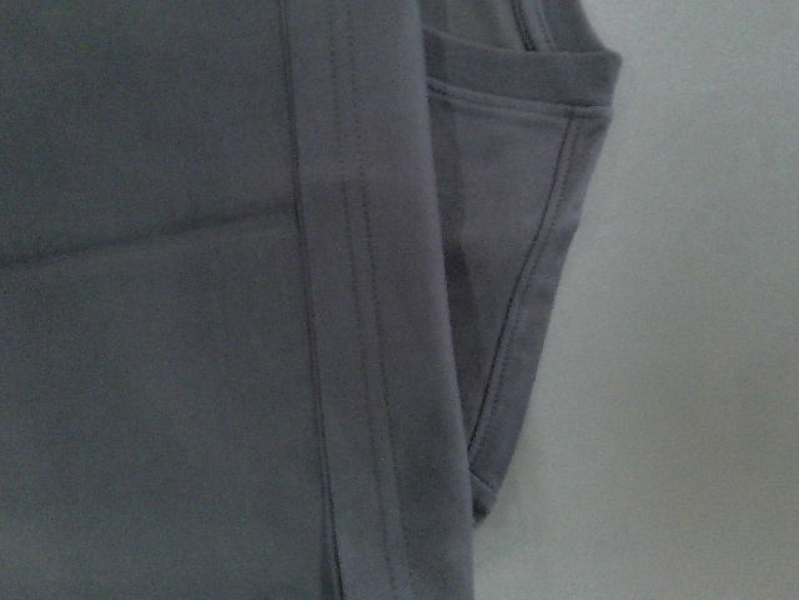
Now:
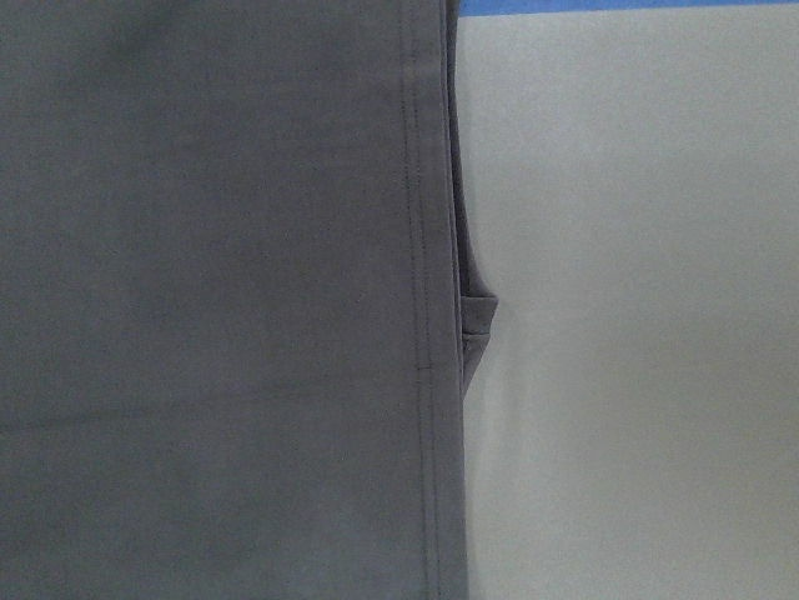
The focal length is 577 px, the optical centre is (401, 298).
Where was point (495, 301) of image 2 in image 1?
[617, 60]
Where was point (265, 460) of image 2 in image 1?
[286, 319]
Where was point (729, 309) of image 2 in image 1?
out of view
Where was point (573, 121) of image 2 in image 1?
out of view
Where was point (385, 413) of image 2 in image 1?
[469, 234]
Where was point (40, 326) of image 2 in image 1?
out of view
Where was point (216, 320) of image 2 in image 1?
[193, 100]
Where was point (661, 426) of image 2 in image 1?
out of view
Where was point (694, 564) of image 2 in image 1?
out of view
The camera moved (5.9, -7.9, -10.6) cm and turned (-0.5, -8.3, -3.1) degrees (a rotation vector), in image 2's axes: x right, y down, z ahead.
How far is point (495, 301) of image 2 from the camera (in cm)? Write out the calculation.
Match in image 1: (617, 60)
Lens distortion: small
Without the rotation = (617, 60) rotated by (0.5, 8.3, 3.1) degrees = (734, 52)
Shift in y = 52 - 301 = -249 px
Pixels from centre = 52 - 298 = -246 px
Depth = (focal length × move down - pixels from centre × move ahead) / shift = (577 × (-7.9) - (-246) × (-10.6)) / (-249) = (-4558.3 - 2607.6) / (-249) = -7165.9 / (-249) = 28.8 cm
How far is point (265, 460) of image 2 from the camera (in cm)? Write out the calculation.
Match in image 1: (286, 319)
Lens distortion: small
Without the rotation = (286, 319) rotated by (0.5, 8.3, 3.1) degrees = (370, 310)
Shift in y = 310 - 460 = -150 px
Pixels from centre = 310 - 298 = 12 px
Depth = (focal length × move down - pixels from centre × move ahead) / shift = (577 × (-7.9) - 12 × (-10.6)) / (-150) = (-4558.3 - (-127.2)) / (-150) = -4431.1 / (-150) = 29.5 cm
